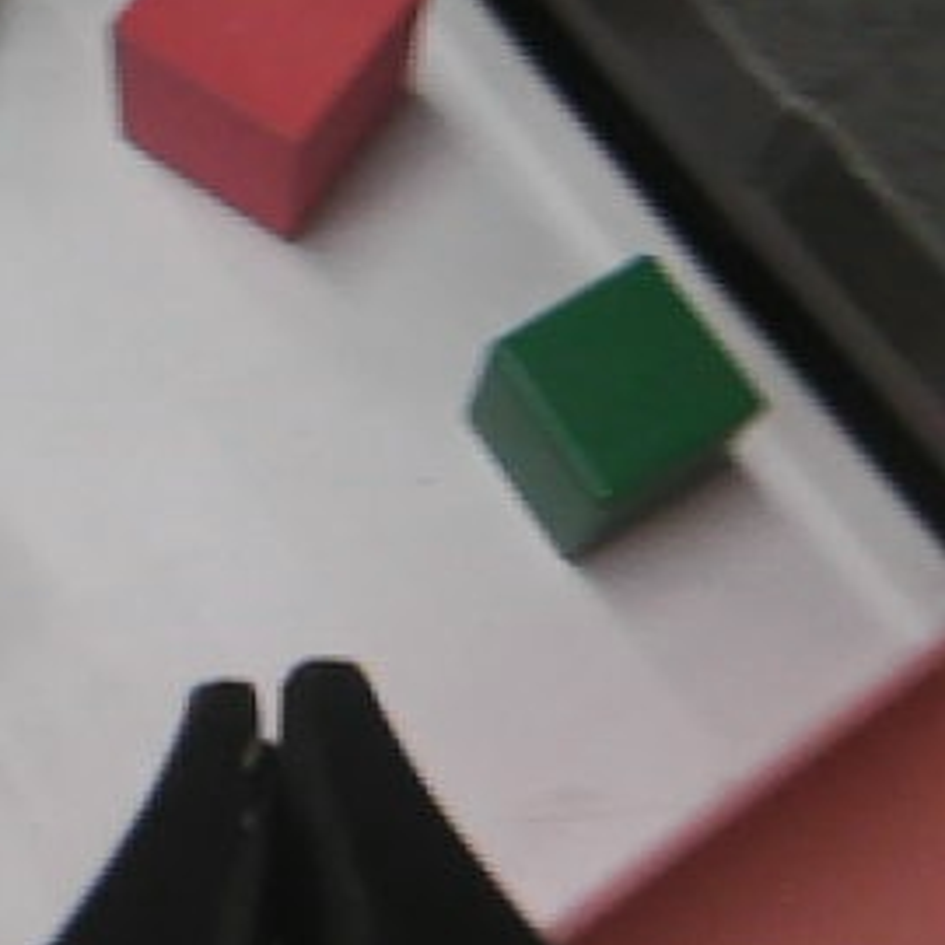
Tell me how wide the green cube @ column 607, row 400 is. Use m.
0.061 metres

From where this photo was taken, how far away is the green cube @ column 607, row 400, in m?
0.405 metres

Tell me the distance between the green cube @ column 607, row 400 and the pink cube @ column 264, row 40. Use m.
0.122 metres

